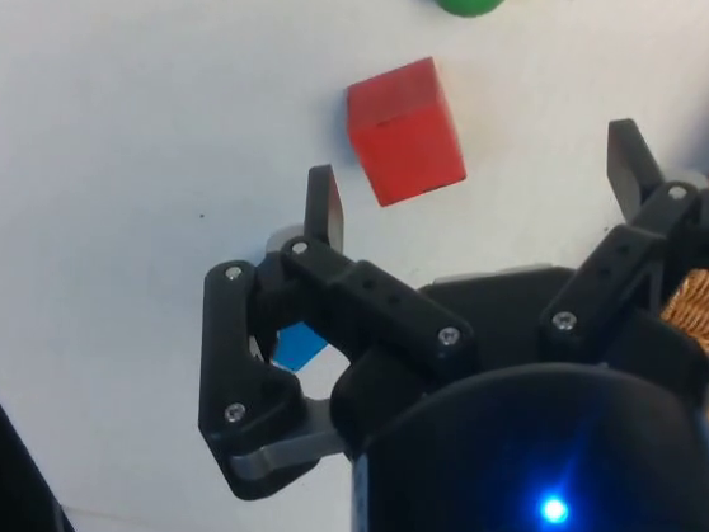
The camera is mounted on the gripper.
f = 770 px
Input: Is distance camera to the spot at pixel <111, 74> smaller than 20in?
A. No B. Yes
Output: B
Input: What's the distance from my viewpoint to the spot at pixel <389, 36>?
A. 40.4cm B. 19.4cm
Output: A
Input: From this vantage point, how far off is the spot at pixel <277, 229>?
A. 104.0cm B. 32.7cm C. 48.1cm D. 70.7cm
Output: C
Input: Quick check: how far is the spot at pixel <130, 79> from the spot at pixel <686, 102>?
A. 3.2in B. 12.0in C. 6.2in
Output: B
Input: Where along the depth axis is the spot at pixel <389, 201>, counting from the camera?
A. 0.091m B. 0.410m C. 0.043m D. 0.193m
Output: B
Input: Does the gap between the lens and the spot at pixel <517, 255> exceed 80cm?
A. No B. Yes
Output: A
